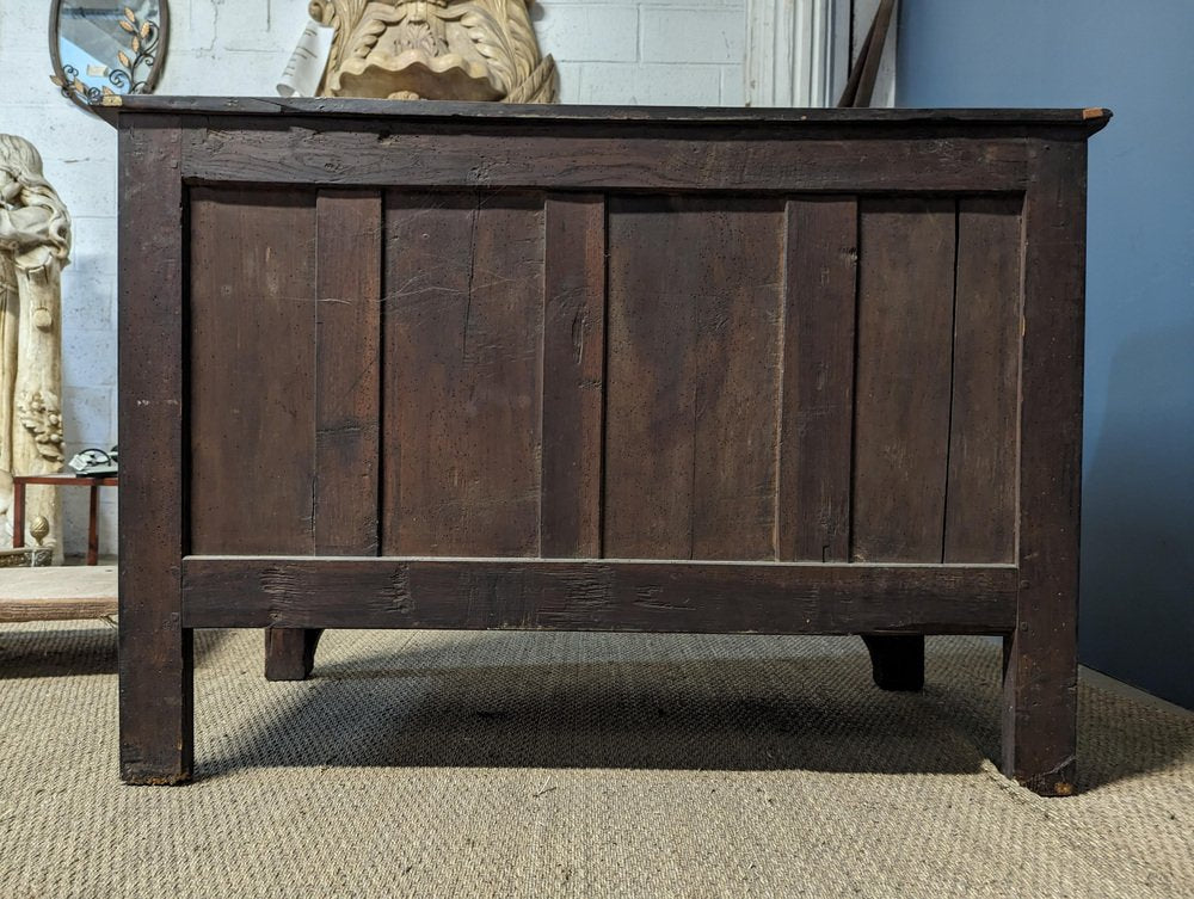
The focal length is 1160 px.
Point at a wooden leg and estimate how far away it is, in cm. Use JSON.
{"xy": [1039, 713], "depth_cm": 142.5}
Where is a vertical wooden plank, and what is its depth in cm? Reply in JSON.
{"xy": [152, 460], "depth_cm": 141.7}
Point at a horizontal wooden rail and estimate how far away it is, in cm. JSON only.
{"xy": [599, 161], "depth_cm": 143.5}
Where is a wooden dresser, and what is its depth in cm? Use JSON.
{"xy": [597, 383], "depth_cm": 144.0}
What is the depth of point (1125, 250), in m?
1.966
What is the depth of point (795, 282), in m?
1.437
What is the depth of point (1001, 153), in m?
1.423
